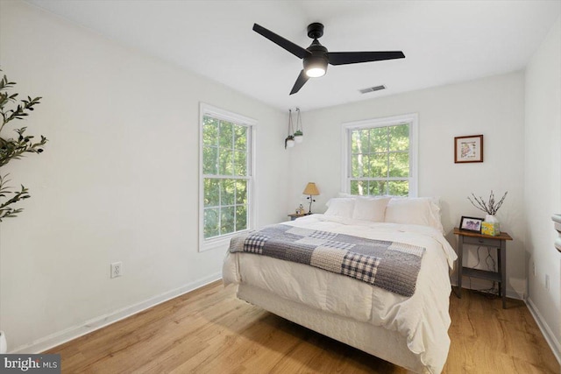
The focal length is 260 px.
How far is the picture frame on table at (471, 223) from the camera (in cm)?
291.3
